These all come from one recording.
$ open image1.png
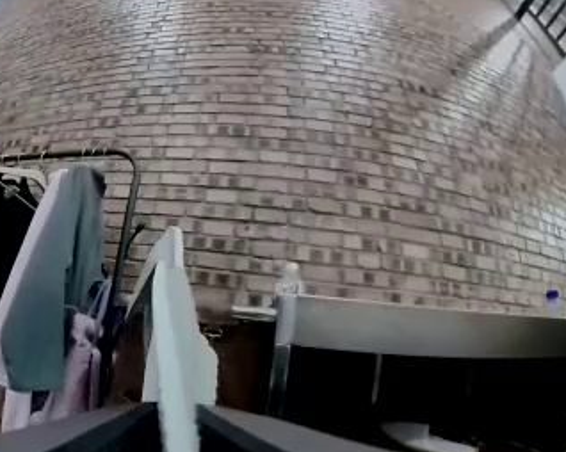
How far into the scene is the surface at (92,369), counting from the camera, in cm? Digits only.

44.5

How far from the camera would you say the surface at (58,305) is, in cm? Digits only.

35.6

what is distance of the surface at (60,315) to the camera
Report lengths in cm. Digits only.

35.4

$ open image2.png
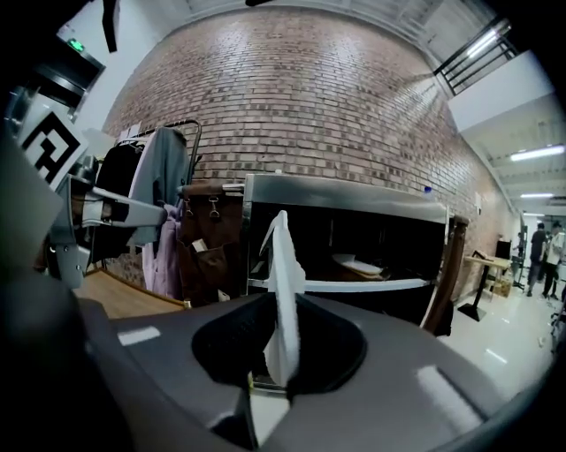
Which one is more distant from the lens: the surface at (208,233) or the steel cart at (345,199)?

surface at (208,233)

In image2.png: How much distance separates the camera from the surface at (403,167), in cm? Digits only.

82.0

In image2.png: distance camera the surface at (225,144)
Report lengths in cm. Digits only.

79.6

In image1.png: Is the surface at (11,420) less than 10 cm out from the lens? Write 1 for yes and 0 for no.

0

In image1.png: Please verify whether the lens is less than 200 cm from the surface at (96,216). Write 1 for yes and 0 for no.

1

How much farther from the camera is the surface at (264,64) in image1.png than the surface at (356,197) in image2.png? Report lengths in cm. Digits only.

93.3

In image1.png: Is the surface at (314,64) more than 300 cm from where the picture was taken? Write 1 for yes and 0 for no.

0

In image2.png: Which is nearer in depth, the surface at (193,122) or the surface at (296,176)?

surface at (296,176)

